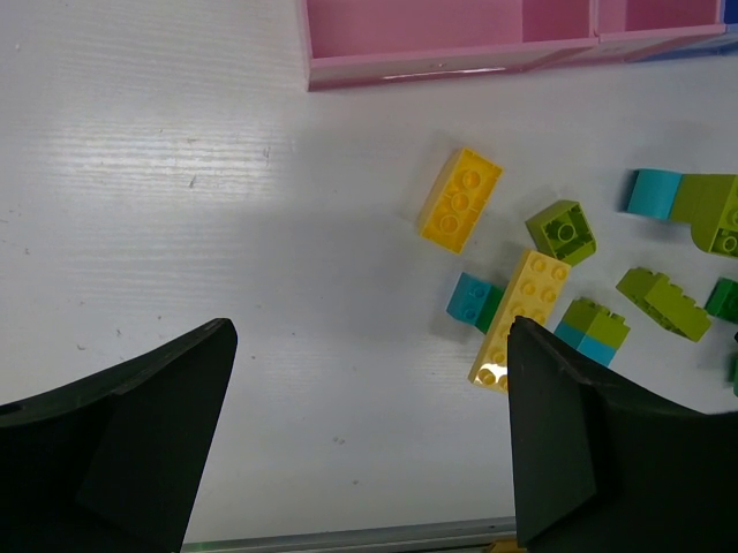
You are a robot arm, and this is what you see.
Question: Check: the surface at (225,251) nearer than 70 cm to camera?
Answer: Yes

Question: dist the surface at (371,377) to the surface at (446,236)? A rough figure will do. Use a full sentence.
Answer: The real-world distance between the surface at (371,377) and the surface at (446,236) is approximately 12 cm.

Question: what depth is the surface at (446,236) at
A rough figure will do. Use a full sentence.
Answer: The surface at (446,236) sits 30 cm from the camera.

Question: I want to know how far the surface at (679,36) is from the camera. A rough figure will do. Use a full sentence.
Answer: From the viewpoint of this photo, the surface at (679,36) is 24 cm away.

